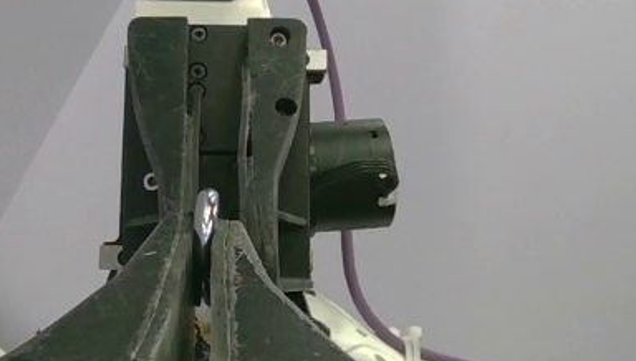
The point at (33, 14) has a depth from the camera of 793 millimetres.
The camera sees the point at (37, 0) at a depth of 788 millimetres.
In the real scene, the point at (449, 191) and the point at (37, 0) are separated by 531 millimetres, point to point.
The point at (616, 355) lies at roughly 850 millimetres from the camera.
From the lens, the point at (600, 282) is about 851 millimetres away.
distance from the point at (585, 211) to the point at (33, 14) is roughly 669 millimetres
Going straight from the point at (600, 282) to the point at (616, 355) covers 82 millimetres.
